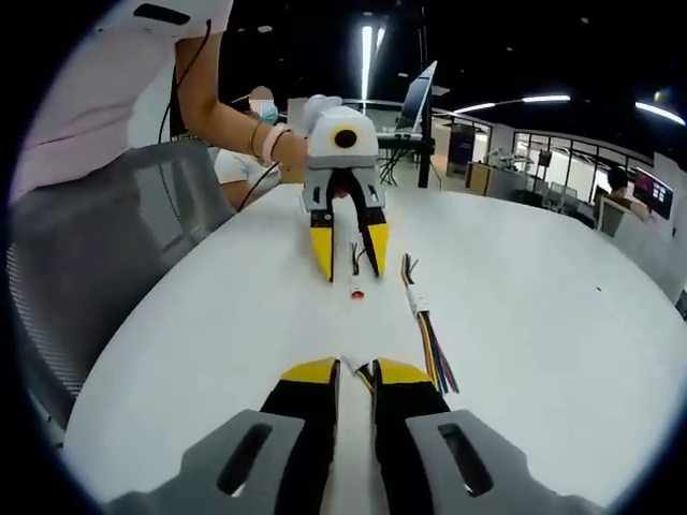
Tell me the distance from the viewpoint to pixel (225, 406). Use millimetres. About 94 millimetres.
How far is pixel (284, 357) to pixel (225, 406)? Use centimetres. About 5.1 centimetres.
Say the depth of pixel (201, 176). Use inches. About 11.7 inches.
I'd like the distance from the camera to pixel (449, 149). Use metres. About 4.785 metres.
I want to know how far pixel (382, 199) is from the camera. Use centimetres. About 22.9 centimetres.
